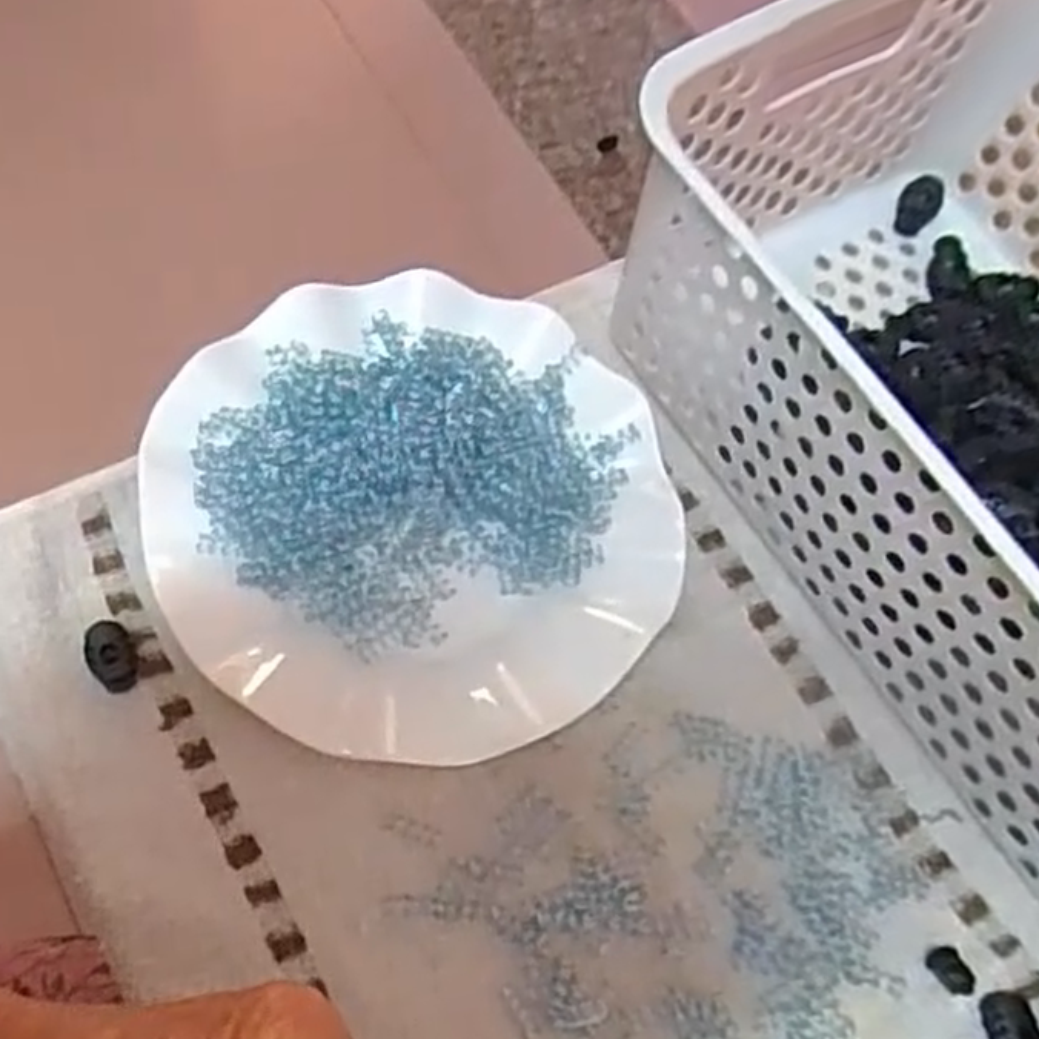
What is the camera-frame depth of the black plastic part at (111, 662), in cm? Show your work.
Edges: (111, 619), (111, 694)
True size across the view ~ 2.6 cm
Size in pixels = 694 - 619 = 75 px
Focal length ~ 1090 px
Distance = focal length * true size / size in pixels = 1090 * 2.6 / 75 = 37.8 cm
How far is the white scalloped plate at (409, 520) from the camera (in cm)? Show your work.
Edges: (140, 517), (685, 520)
True size across the view ~ 19.4 cm
Size in pixels = sqrt((685 - 140)**2 + (520 - 517)**2) = 545 px
Distance = focal length * true size / size in pixels = 1090 * 19.4 / 545 = 38.8 cm
